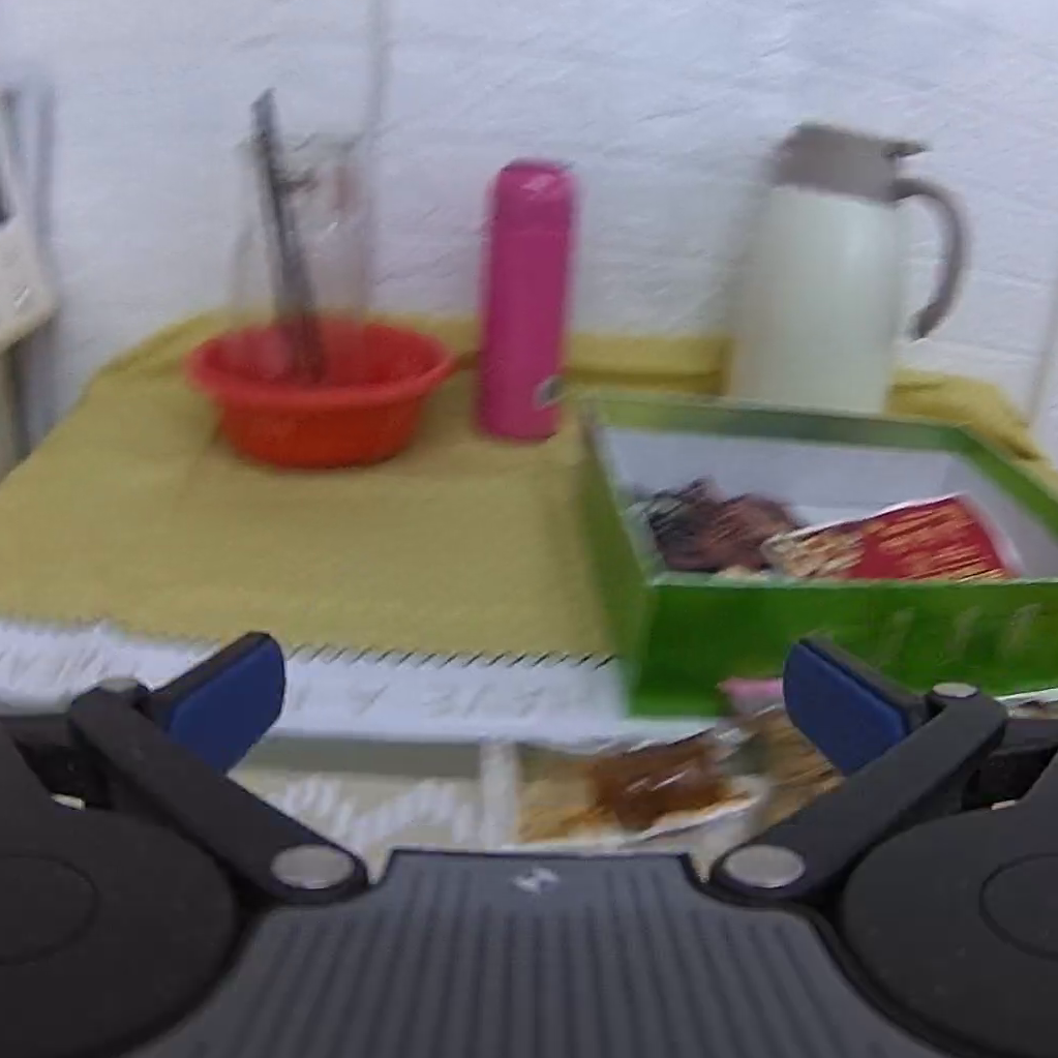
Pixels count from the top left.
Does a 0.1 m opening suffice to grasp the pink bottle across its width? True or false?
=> True.
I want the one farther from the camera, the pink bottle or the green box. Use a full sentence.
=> Between the green box and the pink bottle, the one that lies farther from the camera is the pink bottle.
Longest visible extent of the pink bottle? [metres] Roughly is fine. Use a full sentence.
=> The span of the pink bottle along its longest direction is 0.20 m.
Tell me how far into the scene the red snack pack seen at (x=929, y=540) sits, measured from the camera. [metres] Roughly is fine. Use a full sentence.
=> The red snack pack seen at (x=929, y=540) lies at roughly 0.38 m from the camera.
